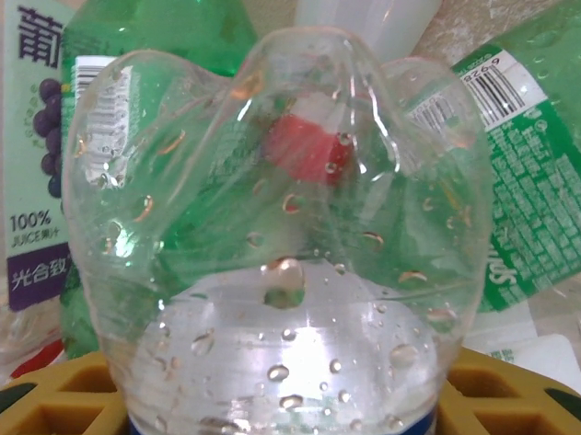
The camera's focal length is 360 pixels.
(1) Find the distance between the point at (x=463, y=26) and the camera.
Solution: Approximately 12.3 centimetres.
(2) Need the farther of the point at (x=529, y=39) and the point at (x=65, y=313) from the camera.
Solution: The point at (x=65, y=313) is the farther one.
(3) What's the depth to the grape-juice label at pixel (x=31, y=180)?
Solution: Its depth is about 10.6 centimetres.
